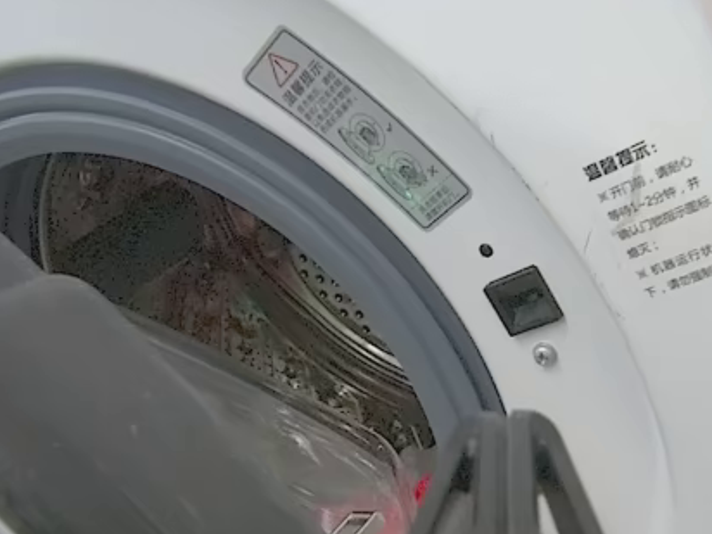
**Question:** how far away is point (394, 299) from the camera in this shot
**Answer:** I'd estimate 30.3 cm.

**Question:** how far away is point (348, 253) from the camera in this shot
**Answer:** I'd estimate 30.1 cm.

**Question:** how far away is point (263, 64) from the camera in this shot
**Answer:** I'd estimate 28.3 cm.

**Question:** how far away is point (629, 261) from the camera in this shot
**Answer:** I'd estimate 23.9 cm.

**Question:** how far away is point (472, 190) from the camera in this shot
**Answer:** I'd estimate 27.1 cm.

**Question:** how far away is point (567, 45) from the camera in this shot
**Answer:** I'd estimate 21.8 cm.

